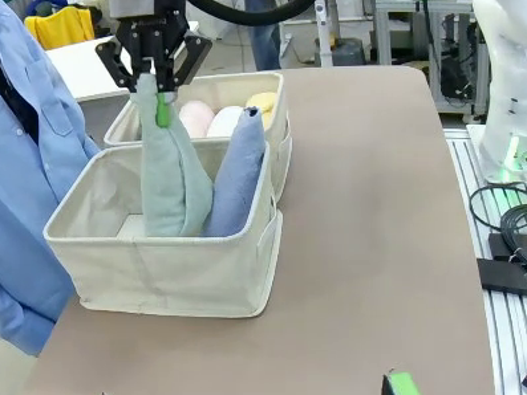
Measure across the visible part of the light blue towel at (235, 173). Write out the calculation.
Physical size ≈ 5.4 cm
Endpoints: (219, 169), (258, 179)
Size in pixels = √((258 − 219)² + (179 − 169)²) = 40 px
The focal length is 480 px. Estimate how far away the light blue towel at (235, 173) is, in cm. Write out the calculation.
Depth = focal length × physical size ÷ size in pixels = 480 × 5.4 ÷ 40 = 64.8 cm
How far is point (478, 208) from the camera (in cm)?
86.6
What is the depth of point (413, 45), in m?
2.66
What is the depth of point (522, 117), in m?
0.82
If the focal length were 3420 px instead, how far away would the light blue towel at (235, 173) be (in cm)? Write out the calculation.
Depth = focal length × physical size ÷ size in pixels = 3420 × 5.4 ÷ 40 = 461.7 cm
